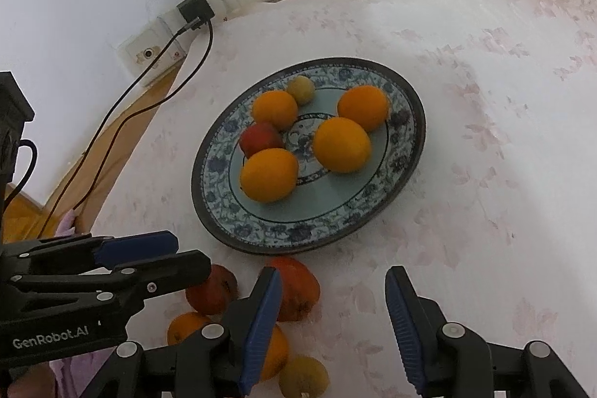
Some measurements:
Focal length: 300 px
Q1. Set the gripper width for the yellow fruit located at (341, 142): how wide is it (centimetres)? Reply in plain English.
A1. The true width of the yellow fruit located at (341, 142) is 3 cm.

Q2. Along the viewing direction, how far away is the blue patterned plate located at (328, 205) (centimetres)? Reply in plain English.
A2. The distance from the camera to the blue patterned plate located at (328, 205) is 18 cm.

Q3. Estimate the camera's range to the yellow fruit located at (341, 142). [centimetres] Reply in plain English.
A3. The yellow fruit located at (341, 142) lies at roughly 17 cm from the camera.

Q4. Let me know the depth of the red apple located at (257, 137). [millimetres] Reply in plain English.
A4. From the lens, the red apple located at (257, 137) is about 194 mm away.

